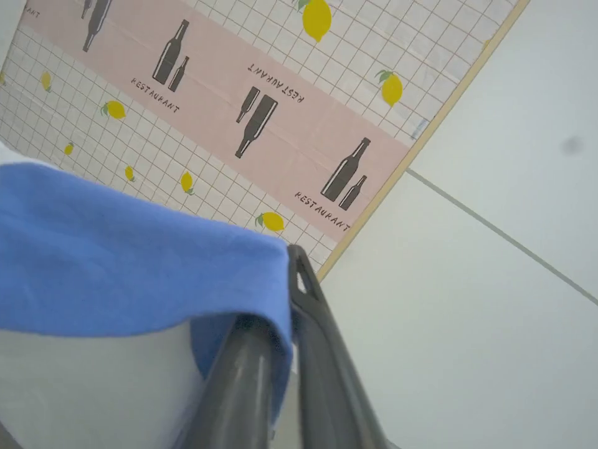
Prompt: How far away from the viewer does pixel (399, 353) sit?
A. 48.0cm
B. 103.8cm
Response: B.

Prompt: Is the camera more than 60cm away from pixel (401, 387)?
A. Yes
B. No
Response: A.

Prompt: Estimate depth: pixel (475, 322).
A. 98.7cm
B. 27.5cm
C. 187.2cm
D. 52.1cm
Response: A.

